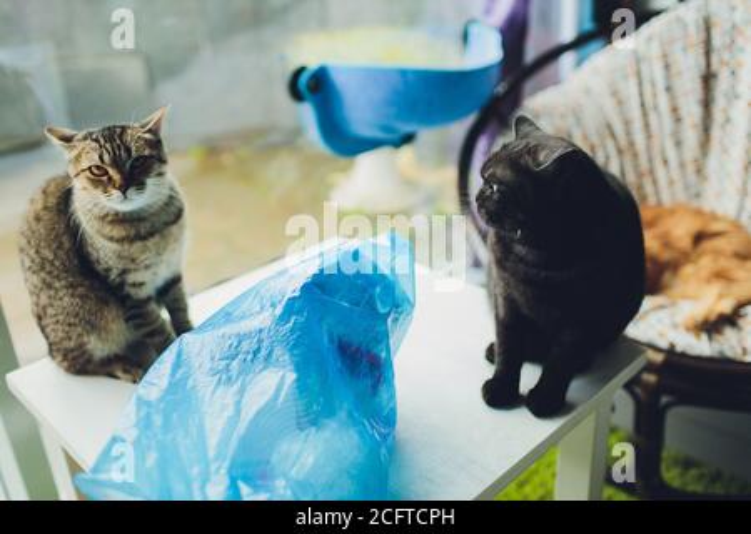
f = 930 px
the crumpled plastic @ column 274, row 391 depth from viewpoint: 78 centimeters
